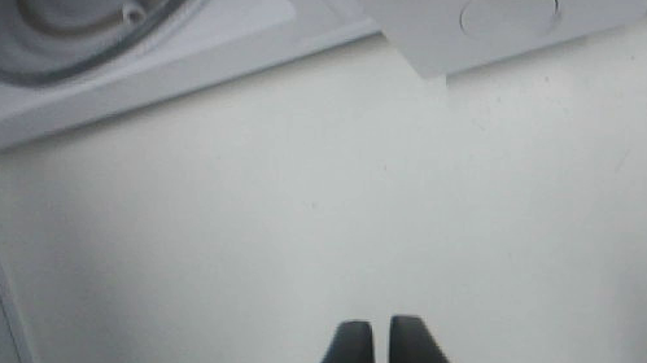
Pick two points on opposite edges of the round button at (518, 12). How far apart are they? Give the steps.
Real size ≈ 3.4 cm
Endpoints: (462, 12), (556, 12)
Size in pixels = 556 - 462 = 94 px
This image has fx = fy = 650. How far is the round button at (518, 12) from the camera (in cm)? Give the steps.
Depth = focal length · real size / size in pixels = 650 · 3.4 / 94 = 23.5 cm
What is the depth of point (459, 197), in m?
0.271
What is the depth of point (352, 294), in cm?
27.7
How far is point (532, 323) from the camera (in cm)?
24.0
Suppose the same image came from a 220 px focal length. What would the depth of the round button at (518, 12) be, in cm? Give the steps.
Depth = focal length · real size / size in pixels = 220 · 3.4 / 94 = 8.0 cm
